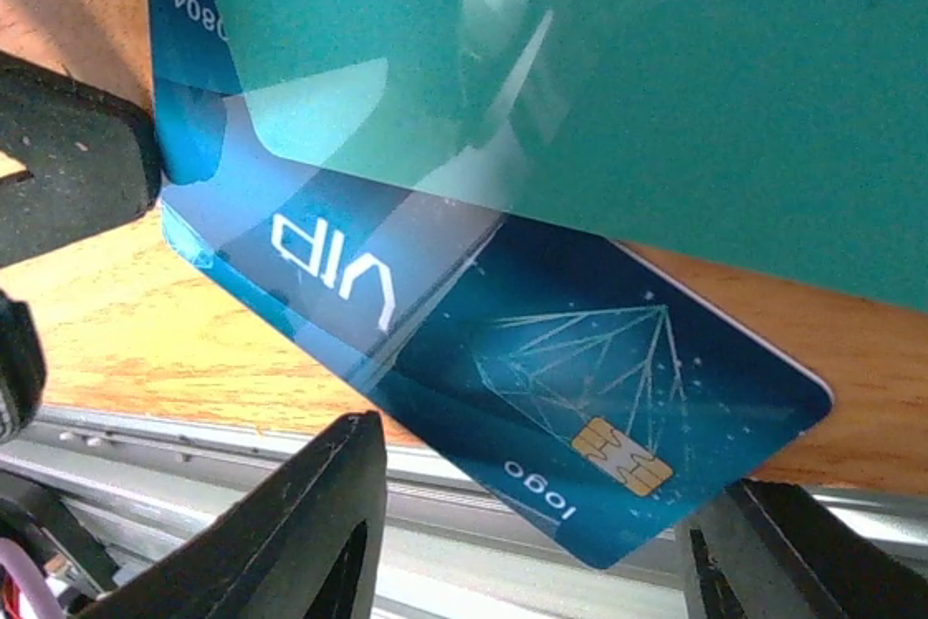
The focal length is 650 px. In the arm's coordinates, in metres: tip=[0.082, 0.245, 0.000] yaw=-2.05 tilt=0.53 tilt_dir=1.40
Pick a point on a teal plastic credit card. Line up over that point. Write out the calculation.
Teal plastic credit card: at (571, 376)
Going straight down, the gripper lands at: (528, 449)
Gap right in the image ≈ 0.008 m
Gap up in the image ≈ 0.024 m
Image right, in the arm's axes = (cos(yaw), sin(yaw)) = (cos(-2.05), sin(-2.05)) = (-0.461, -0.887)
Image up, in the arm's axes = (-sin(yaw), cos(yaw)) = (0.887, -0.461)
Move = gap right × image right + gap up × image up = 0.008 × (-0.461, -0.887) + 0.024 × (0.887, -0.461) = (0.018, -0.018) m
Goal = tip + move = (0.082, 0.245) + (0.018, -0.018) = (0.100, 0.227) m
Length of the move = √(0.018² + (-0.018)²) = 0.025 m
Lined up already (within 0.02 m)? 0.025 ≥ 0.02, so no
